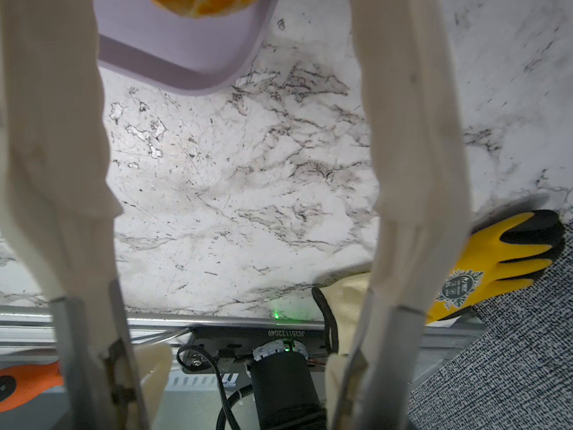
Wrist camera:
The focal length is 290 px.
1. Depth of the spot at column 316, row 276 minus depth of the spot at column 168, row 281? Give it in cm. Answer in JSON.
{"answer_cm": 5.3}
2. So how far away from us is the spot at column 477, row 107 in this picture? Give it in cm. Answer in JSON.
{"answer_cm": 21.8}
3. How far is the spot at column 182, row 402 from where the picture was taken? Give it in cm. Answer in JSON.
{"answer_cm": 35.3}
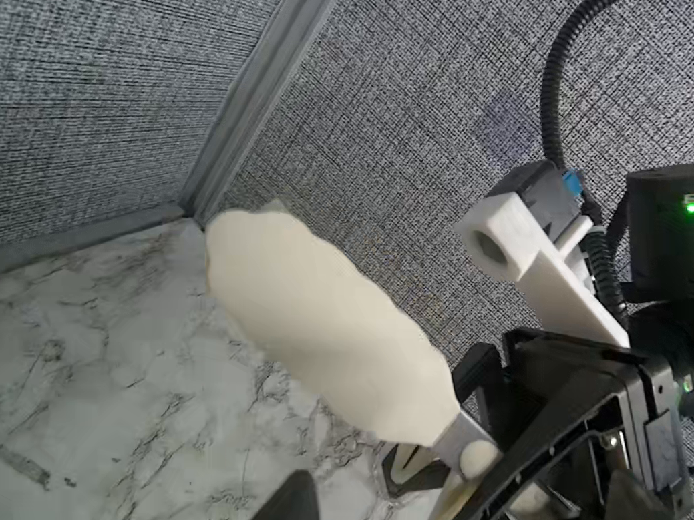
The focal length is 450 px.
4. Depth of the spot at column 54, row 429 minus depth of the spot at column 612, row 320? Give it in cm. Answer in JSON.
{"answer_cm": 23.6}
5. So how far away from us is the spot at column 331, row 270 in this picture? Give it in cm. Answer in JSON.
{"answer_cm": 12.6}
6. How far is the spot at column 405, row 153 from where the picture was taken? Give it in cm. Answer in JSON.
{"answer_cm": 56.2}
